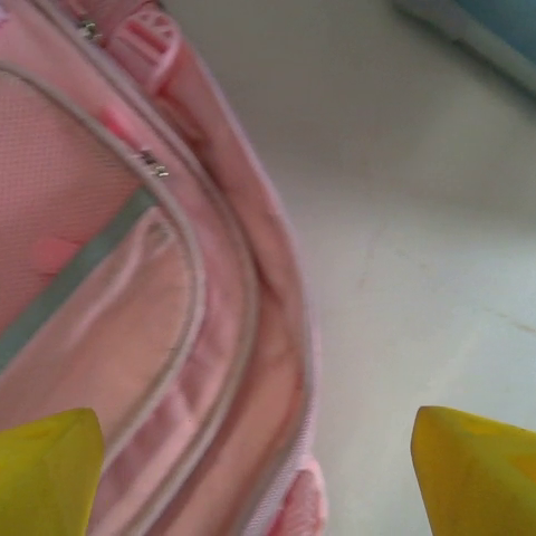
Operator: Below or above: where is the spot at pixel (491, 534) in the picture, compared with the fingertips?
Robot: Below.
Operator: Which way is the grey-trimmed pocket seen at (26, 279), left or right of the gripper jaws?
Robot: Left.
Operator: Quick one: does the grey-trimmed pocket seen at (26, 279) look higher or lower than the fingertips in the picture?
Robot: Higher.
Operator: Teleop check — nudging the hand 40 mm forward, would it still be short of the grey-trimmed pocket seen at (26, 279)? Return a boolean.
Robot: True
